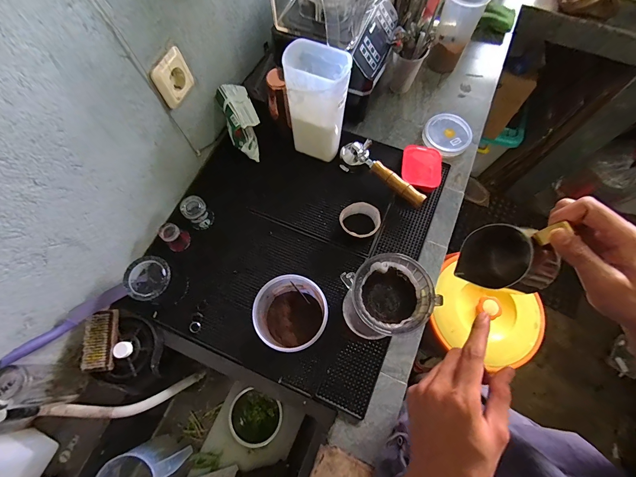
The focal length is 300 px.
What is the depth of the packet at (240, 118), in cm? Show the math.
Opposite edges: (228, 84), (256, 162)
Real size ≈ 19.3 cm
Apparent size = √((256 - 228)² + (162 - 84)²) = 83 px
Depth = focal length × real size / apparent size = 300 × 19.3 / 83 = 69.8 cm
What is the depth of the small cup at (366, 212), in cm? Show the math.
Opposite edges: (338, 220), (381, 220)
Real size ≈ 9.3 cm
Apparent size = 381 - 338 = 43 px
Depth = focal length × real size / apparent size = 300 × 9.3 / 43 = 64.9 cm
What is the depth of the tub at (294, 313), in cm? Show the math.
Opposite edges: (289, 274), (289, 352)
Real size ≈ 14.0 cm
Apparent size = 352 - 274 = 78 px
Depth = focal length × real size / apparent size = 300 × 14.0 / 78 = 53.8 cm
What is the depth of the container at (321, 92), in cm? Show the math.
Opposite edges: (321, 43), (303, 153)
Real size ≈ 24.0 cm
Apparent size = √((321 - 303)² + (153 - 43)²) = 111 px
Depth = focal length × real size / apparent size = 300 × 24.0 / 111 = 64.9 cm
